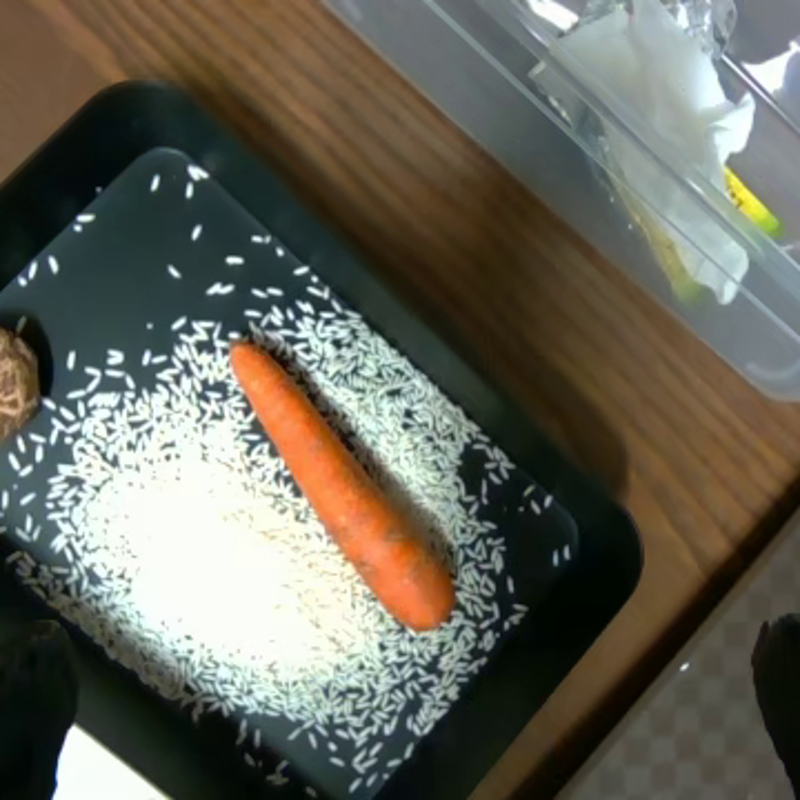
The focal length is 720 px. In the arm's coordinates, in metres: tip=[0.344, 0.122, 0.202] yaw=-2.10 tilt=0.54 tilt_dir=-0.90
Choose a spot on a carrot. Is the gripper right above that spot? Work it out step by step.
Carrot: at (376, 536)
Going straight down, the gripper lands at: (309, 506)
Error right in the picture ≈ 0.025 m
Error up in the picture ≈ -0.011 m
Picture right, in the arm's axes = (cos(yaw), sin(yaw)) = (cos(-2.10), sin(-2.10)) = (-0.505, -0.863)
Picture up, in the arm's axes = (-sin(yaw), cos(yaw)) = (0.863, -0.505)
Move = error right * picture right + error up * picture up = 0.025 * (-0.505, -0.863) + (-0.011) * (0.863, -0.505) = (-0.022, -0.016) m
Goal = tip + move = (0.344, 0.122) + (-0.022, -0.016) = (0.322, 0.106) m
Length of the move = sqrt((-0.022)^2 + (-0.016)^2) = 0.027 m
Lined up (within 0.02 m)? 0.027 >= 0.02, so no
